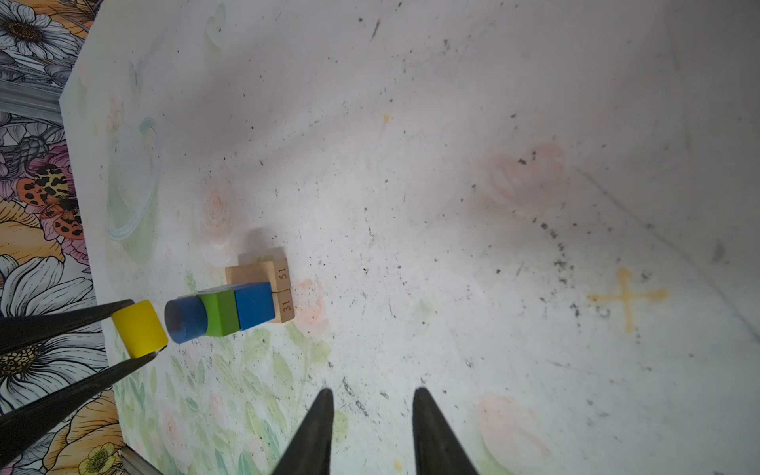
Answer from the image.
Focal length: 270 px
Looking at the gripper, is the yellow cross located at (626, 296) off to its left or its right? right
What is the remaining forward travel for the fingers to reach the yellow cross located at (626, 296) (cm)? 3.3
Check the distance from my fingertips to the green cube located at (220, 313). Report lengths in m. 0.144
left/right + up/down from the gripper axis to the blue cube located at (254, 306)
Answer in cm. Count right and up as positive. [-9.1, -4.4]
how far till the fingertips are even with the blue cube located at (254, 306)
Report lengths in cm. 11.0
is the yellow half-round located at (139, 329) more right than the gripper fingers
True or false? False.
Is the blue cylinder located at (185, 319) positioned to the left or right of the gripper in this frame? left
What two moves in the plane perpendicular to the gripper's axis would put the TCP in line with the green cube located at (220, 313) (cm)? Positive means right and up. [-10.7, -3.5]
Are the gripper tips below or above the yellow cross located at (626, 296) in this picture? Below.
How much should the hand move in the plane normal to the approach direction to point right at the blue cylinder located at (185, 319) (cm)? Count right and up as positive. [-12.8, -3.5]
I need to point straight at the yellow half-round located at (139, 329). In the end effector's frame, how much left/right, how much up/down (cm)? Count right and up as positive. [-14.2, -2.6]
